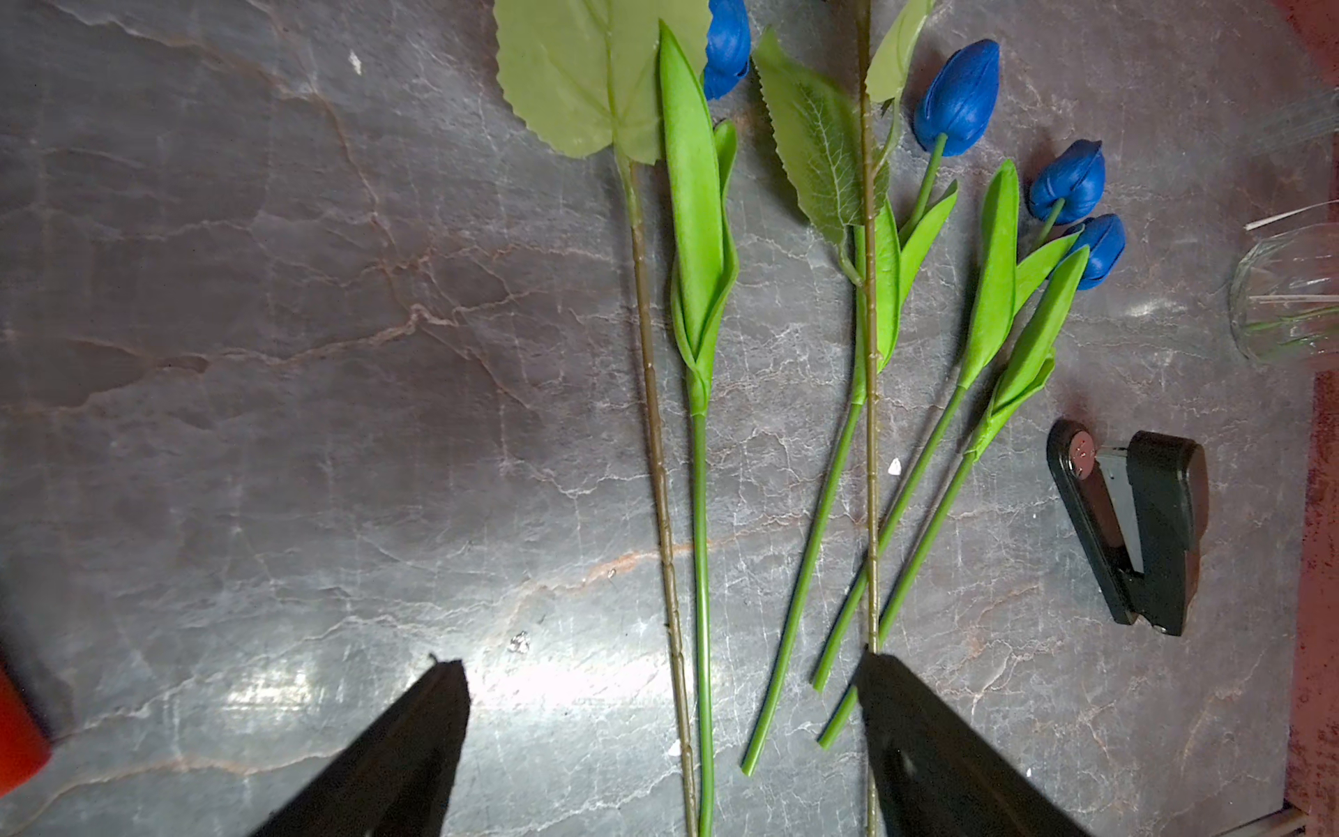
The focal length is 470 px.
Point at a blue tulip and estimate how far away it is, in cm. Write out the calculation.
Pixel: (955, 109)
Opposite edges: (934, 80), (991, 114)
Size in pixels = sqrt((991 - 934)**2 + (114 - 80)**2) = 66 px
Real size ~ 3.1 cm
Distance = focal length * real size / size in pixels = 470 * 3.1 / 66 = 22.1 cm
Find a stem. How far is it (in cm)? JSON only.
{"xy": [853, 408], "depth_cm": 21.9}
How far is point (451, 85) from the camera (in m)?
0.155
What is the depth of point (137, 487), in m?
0.124
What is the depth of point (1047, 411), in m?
0.295
